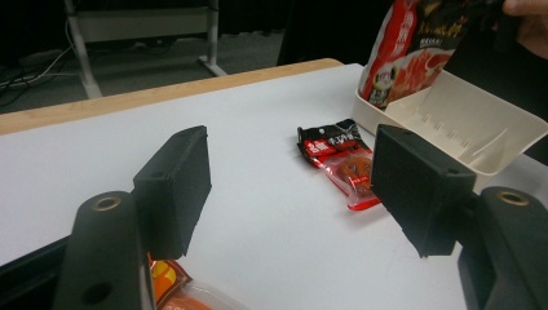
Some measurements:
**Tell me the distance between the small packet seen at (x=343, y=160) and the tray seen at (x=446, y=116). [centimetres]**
23.4cm.

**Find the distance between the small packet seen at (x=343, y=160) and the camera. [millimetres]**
368mm.

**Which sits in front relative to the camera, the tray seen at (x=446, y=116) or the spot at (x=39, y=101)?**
The tray seen at (x=446, y=116).

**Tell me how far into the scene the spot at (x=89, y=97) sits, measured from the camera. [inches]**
58.2in.

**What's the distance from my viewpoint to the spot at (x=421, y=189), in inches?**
3.2in.

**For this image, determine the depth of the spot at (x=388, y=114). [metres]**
0.449m.

